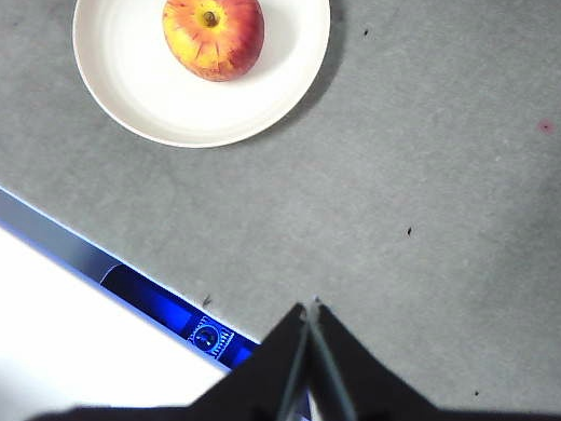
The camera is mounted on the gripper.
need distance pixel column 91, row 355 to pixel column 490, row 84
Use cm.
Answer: around 36.6 cm
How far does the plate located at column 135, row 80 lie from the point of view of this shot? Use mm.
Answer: around 403 mm
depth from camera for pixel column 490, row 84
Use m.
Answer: around 0.373 m
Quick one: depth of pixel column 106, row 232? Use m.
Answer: around 0.388 m
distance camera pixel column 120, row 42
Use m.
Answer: around 0.410 m
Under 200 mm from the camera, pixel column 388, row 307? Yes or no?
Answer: no
